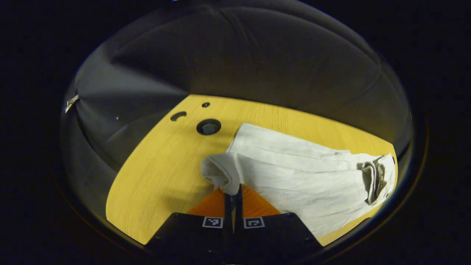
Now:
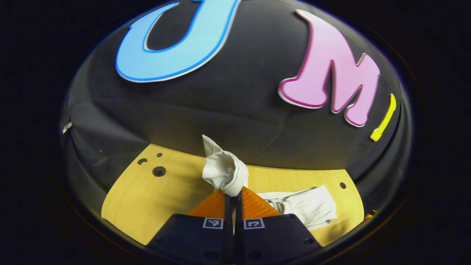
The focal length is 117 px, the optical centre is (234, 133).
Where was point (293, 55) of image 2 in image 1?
out of view
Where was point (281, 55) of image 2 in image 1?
out of view
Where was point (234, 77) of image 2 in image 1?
out of view
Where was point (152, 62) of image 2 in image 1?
out of view
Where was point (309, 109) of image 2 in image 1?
out of view
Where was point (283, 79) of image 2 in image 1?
out of view
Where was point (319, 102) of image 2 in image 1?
out of view
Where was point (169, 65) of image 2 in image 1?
out of view
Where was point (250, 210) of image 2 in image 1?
on the gripper
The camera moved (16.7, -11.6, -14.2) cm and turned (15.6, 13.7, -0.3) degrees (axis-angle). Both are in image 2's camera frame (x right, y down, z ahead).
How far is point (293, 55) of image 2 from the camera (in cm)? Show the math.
Same point in image 1: out of view, so can't triangulate
Estimated depth ≈ 13.5 cm
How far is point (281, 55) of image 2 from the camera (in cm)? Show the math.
Same point in image 1: out of view, so can't triangulate
Estimated depth ≈ 14.0 cm
